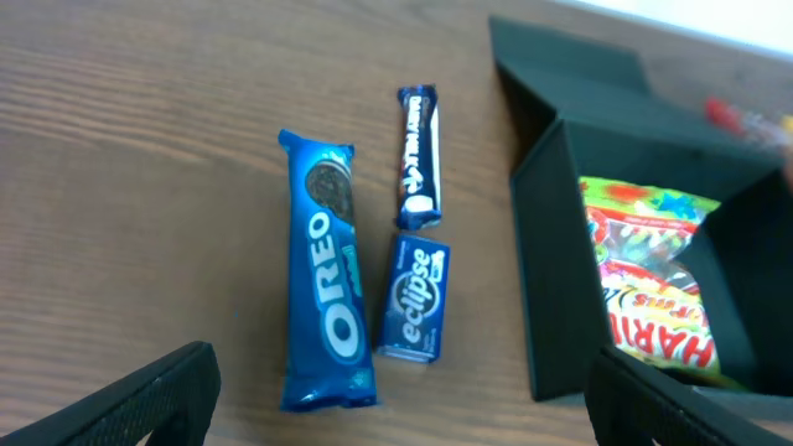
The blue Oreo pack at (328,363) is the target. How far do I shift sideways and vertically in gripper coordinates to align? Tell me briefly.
You'd move 1.4 inches to the left and 3.4 inches down.

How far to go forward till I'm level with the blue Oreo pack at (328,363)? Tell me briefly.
3.4 inches from the fingertips.

